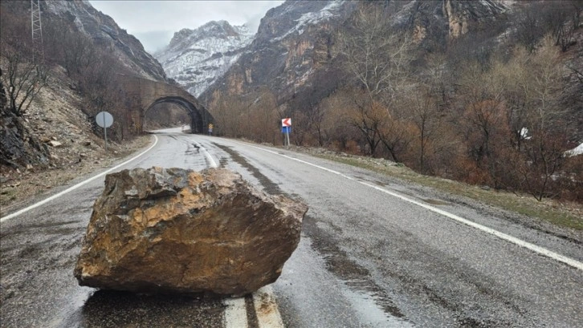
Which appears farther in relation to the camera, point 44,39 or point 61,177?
point 44,39

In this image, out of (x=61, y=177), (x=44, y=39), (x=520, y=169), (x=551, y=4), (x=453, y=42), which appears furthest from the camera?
(x=453, y=42)

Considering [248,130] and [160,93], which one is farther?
[160,93]

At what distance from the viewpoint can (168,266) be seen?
2.60 meters

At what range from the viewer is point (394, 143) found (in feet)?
75.9

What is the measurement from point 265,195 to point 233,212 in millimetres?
332

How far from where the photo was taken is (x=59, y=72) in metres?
29.5

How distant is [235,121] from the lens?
51.7m

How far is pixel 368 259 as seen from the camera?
11.2 feet

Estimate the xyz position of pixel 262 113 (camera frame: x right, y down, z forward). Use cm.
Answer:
(-349, -619, 4203)

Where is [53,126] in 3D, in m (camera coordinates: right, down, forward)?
(-11.60, -1.84, 16.73)

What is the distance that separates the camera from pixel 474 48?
53531 millimetres

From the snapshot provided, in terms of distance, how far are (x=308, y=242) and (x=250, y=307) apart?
5.02 feet

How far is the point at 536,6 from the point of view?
2244 inches

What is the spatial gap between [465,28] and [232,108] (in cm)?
4908

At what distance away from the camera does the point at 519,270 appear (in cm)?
314

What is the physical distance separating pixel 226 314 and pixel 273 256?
59 cm

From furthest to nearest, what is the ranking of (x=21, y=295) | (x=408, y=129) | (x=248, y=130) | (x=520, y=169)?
(x=248, y=130)
(x=408, y=129)
(x=520, y=169)
(x=21, y=295)

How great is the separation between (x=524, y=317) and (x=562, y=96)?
3891 centimetres

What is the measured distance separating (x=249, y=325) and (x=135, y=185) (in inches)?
54.0

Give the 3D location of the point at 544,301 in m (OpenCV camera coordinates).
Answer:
(1.91, 1.04, 2.59)

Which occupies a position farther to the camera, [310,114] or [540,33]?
[540,33]

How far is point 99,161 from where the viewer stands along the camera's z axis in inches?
590
